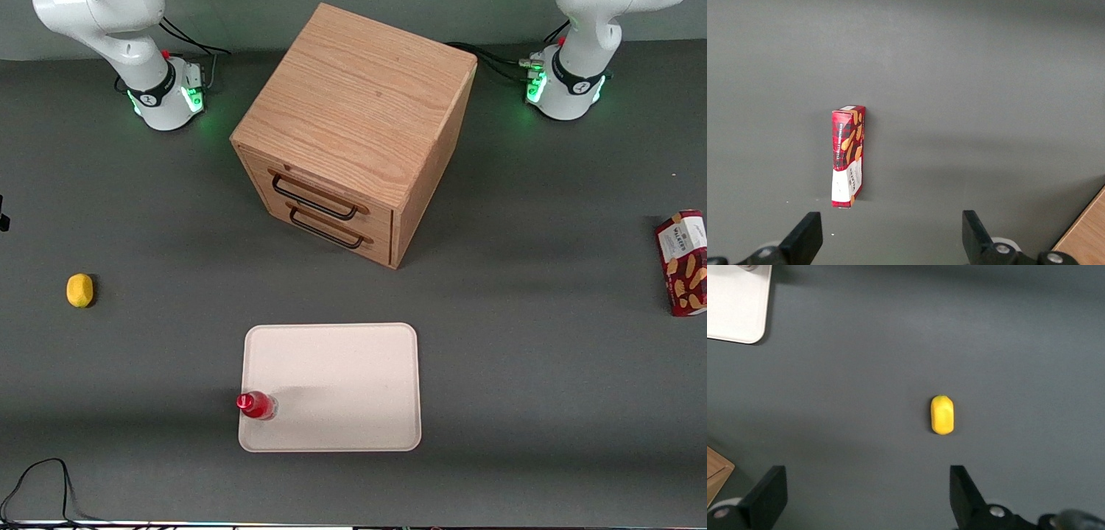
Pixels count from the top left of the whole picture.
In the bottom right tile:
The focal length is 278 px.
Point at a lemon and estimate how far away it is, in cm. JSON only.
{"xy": [942, 414], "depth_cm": 55.1}
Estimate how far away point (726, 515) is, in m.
0.098
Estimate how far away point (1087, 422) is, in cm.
59.2
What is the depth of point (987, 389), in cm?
59.0
